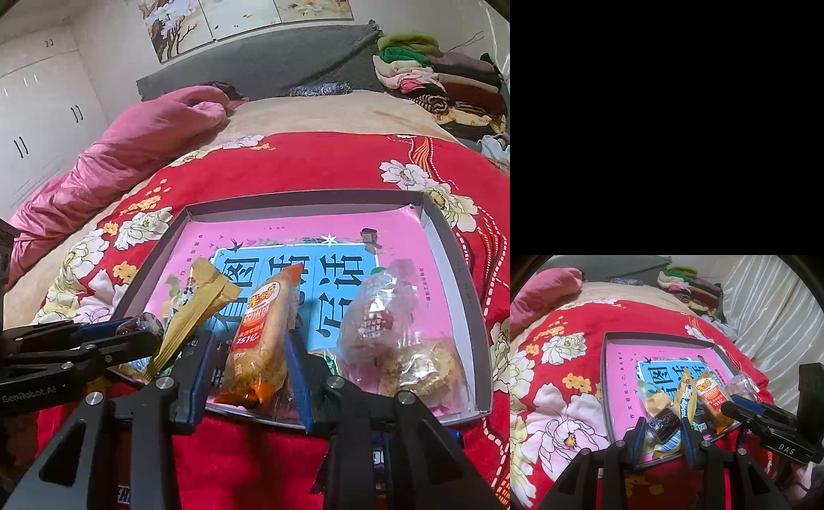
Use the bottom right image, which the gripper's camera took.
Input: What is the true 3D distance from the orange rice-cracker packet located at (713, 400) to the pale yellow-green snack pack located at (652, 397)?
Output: 0.087 m
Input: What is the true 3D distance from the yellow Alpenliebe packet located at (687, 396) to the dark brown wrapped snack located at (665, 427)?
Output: 0.046 m
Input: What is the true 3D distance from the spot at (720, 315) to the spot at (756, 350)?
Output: 0.749 m
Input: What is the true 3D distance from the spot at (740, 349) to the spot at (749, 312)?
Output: 0.569 m
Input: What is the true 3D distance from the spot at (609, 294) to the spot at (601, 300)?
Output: 0.255 m
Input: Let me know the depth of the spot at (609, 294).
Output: 0.503 m
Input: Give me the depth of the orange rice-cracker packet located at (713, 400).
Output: 0.162 m
